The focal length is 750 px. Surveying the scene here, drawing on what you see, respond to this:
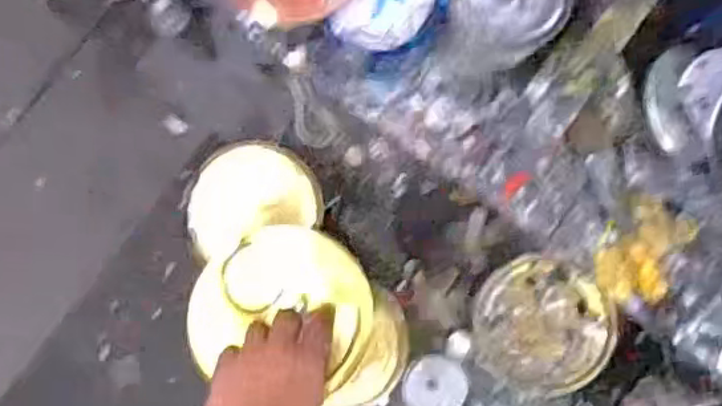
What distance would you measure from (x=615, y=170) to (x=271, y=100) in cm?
63.5

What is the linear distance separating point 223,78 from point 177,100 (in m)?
0.075

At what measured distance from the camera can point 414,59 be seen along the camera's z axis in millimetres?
538

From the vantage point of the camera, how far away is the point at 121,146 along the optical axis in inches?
44.51

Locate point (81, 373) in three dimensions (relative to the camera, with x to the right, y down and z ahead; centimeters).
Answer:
(-41.4, 25.3, 111.6)

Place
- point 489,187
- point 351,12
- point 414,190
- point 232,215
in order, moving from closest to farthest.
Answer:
point 351,12
point 489,187
point 232,215
point 414,190

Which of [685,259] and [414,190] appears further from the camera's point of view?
[414,190]

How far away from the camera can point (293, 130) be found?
1.097 metres

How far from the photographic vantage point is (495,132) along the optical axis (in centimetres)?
53.8

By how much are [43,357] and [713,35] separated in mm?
1010

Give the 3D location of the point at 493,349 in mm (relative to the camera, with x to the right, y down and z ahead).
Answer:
(158, 175, 898)

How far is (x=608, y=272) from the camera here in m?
0.544

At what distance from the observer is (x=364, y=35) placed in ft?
1.471

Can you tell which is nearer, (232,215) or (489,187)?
(489,187)

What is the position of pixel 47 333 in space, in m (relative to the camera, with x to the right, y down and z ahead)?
(-0.472, 0.197, 1.132)

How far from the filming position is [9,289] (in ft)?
3.709

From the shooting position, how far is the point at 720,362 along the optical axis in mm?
548

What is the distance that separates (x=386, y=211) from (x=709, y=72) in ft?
2.097

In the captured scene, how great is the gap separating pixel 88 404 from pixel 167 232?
27.9 centimetres

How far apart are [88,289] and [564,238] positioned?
32.22 inches

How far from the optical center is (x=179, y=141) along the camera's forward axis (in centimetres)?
109.5

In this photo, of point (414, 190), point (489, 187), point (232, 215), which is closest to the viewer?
point (489, 187)
